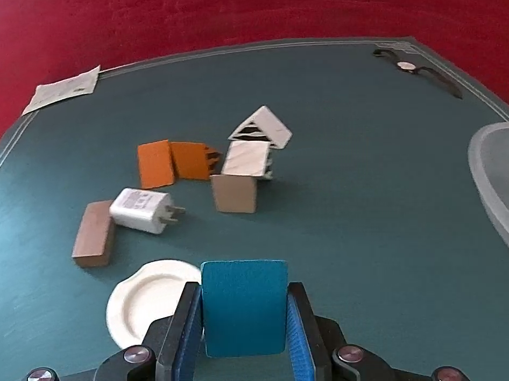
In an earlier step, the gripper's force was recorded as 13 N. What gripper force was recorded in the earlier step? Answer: 13 N
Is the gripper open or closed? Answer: Closed around a block
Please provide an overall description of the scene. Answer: A dark teal surface with a red area beyond it holds several small objects, including orange, white and brown pieces, a white plug adapter and a round white dish. A blue block is at the gripper in the foreground. A pale container is partly visible at the right edge.
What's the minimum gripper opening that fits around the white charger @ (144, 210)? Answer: 1.2 inches
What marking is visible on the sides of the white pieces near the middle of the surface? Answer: The sides of the white pieces bear black stripes.
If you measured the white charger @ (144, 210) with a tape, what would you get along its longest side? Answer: 2.0 inches
